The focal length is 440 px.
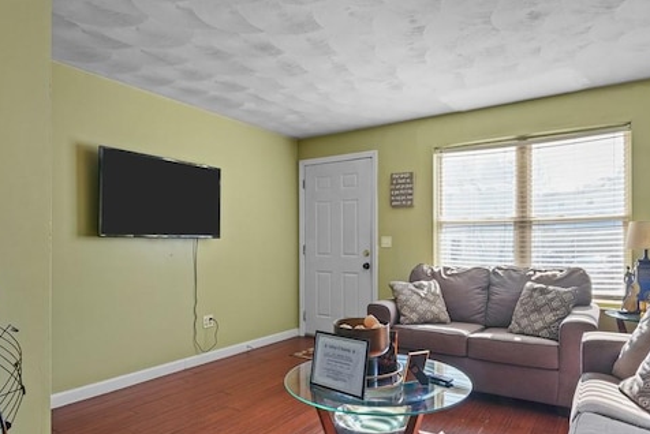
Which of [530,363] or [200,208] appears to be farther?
[200,208]

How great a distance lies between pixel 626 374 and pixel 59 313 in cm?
345

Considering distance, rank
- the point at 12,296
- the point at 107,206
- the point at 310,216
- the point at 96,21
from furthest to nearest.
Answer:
the point at 310,216
the point at 107,206
the point at 96,21
the point at 12,296

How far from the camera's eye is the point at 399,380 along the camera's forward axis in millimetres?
2018

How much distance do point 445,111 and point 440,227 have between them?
113 centimetres

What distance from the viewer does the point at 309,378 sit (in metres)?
2.09

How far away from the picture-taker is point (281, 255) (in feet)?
16.7

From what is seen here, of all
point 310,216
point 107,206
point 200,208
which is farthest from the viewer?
point 310,216

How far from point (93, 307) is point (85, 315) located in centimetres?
8

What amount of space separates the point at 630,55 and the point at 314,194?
10.6 feet

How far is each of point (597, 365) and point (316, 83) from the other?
8.79 ft

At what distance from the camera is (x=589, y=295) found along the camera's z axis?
3246mm

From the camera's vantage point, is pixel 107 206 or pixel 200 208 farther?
pixel 200 208

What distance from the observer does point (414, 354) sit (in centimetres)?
210

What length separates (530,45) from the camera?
112 inches

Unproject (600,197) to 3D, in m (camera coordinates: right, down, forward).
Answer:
(2.28, -0.16, 3.58)

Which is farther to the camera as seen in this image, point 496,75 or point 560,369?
point 496,75

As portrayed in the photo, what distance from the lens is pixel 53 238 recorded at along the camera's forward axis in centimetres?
310

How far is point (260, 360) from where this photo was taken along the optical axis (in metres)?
4.11

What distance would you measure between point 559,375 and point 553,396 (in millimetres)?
141

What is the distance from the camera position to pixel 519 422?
2.68 m

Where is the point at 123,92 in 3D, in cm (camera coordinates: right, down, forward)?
(-158, -98, 355)

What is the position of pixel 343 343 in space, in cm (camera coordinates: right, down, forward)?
(8, 55, 186)
